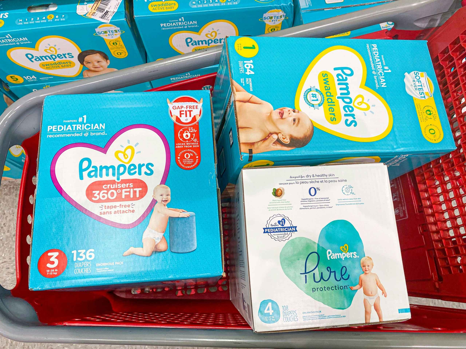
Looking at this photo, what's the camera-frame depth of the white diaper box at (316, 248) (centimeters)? It's 68.6 cm away.
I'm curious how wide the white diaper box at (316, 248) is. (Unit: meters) 0.293 m or so.
